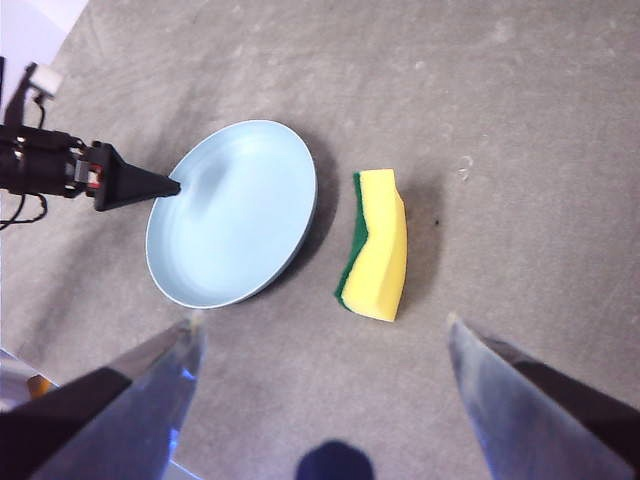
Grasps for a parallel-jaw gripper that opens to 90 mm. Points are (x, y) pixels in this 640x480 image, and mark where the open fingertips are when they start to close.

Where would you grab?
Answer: [[348, 246], [418, 248]]

